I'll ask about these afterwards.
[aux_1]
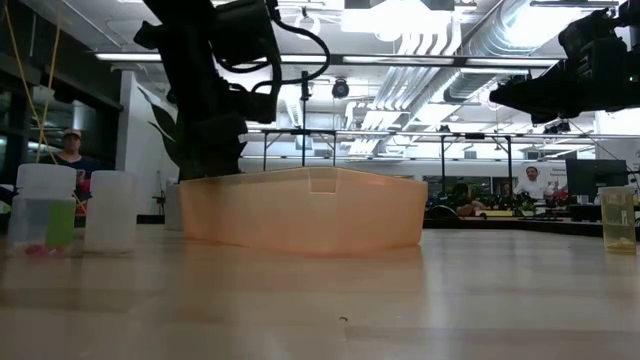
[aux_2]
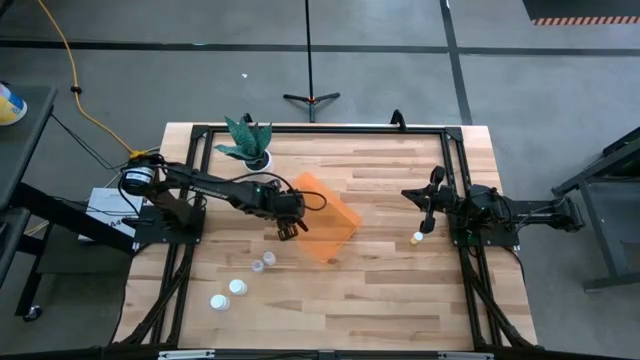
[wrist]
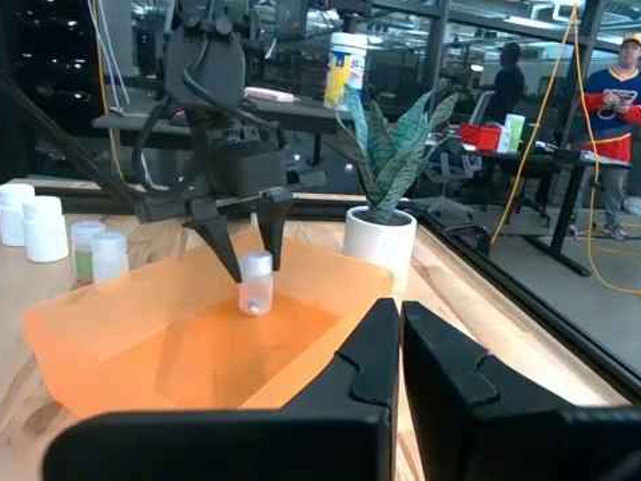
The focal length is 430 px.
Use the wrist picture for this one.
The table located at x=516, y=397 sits 0.057 m from the camera.
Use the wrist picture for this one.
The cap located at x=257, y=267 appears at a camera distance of 0.437 m.
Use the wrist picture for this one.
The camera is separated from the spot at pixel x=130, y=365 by 0.368 m.
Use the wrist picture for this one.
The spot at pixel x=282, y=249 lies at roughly 0.492 m from the camera.
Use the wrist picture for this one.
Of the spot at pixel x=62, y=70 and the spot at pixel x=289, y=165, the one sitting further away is the spot at pixel x=62, y=70.
